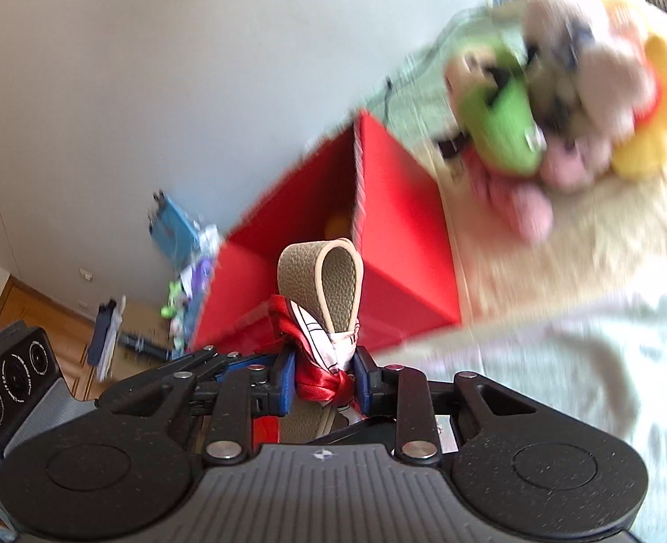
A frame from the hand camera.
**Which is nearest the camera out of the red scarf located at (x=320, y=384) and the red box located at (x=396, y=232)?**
the red scarf

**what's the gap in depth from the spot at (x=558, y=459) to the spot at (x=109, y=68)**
approx. 0.472 metres

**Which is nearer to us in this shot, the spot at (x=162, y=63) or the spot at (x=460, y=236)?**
the spot at (x=460, y=236)

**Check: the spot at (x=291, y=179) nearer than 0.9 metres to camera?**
yes

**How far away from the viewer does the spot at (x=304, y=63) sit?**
approx. 0.556 metres

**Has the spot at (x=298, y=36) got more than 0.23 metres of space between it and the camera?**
yes

